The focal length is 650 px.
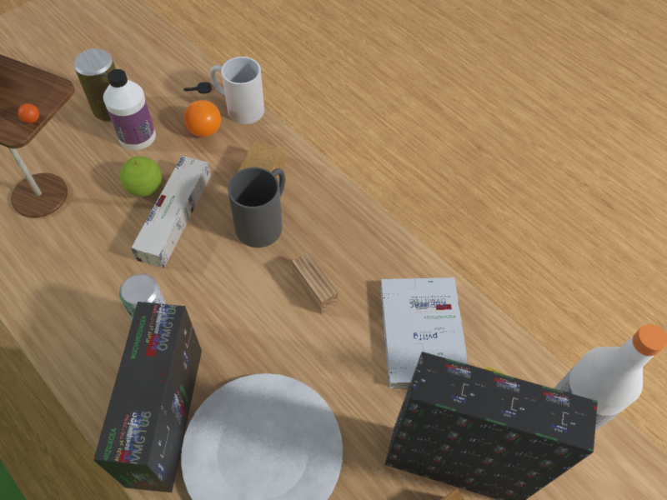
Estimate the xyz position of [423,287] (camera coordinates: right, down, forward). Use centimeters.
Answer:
(14.3, 6.0, 103.4)

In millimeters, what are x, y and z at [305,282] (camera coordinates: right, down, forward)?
(-44, 52, 1021)

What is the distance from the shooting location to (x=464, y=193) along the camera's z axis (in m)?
2.173

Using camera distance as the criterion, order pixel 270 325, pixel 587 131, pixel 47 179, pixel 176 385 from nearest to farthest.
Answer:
pixel 176 385 < pixel 270 325 < pixel 47 179 < pixel 587 131

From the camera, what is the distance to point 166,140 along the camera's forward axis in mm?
1206

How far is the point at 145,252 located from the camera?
3.391 ft

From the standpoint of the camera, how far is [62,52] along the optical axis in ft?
4.328

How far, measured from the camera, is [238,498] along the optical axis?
2.873 ft

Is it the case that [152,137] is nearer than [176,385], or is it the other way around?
[176,385]

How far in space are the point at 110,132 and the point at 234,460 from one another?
2.152 feet

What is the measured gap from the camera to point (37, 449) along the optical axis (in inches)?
66.95

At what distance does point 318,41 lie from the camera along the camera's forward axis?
2.540 m

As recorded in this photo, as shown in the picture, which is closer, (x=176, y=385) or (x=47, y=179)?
(x=176, y=385)

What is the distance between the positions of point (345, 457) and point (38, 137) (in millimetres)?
802

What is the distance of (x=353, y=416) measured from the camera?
945 millimetres

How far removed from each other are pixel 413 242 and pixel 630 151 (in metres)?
1.531

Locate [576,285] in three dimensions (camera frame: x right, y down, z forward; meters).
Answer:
(0.745, 0.109, 2.001)

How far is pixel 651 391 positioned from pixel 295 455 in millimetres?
1323

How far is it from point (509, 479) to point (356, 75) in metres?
1.900

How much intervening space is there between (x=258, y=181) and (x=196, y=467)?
0.447 meters

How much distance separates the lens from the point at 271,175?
1.030m

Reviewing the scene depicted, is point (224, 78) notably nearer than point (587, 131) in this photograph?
Yes

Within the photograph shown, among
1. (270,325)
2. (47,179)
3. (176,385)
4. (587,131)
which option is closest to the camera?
(176,385)
